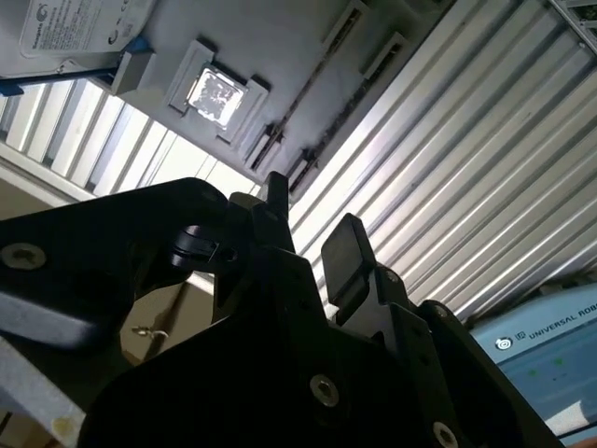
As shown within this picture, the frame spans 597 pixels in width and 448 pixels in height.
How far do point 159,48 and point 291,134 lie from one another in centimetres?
11.8

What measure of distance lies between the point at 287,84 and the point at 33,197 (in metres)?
0.264

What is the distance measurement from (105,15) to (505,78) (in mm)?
283

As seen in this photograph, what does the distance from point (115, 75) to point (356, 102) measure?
0.591 feet

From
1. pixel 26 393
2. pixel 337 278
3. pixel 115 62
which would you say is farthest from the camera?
pixel 115 62

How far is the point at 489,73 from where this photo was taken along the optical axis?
283 millimetres

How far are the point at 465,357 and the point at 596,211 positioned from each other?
1.106 ft

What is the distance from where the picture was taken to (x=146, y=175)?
1.086ft

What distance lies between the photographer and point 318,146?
305 mm

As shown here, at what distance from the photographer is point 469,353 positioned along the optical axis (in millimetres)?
95

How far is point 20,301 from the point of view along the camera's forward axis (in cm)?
6.0

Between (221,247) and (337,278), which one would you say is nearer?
(221,247)

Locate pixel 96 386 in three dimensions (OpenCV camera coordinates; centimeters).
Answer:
(-3.3, 2.7, 6.1)

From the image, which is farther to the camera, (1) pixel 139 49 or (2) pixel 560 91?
(2) pixel 560 91

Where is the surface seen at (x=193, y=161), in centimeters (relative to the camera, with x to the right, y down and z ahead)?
(-9.1, -5.5, 32.3)

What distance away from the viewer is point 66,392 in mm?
58

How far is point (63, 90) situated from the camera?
298 millimetres

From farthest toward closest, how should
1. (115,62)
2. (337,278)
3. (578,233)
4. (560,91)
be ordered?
(578,233) > (560,91) > (115,62) > (337,278)

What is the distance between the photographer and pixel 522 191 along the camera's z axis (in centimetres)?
32.9

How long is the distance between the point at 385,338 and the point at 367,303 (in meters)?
0.019

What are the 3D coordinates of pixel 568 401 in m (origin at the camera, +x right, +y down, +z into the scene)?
(0.304, 0.201, 0.411)

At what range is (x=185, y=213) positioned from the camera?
95 millimetres

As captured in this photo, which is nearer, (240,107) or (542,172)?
(240,107)
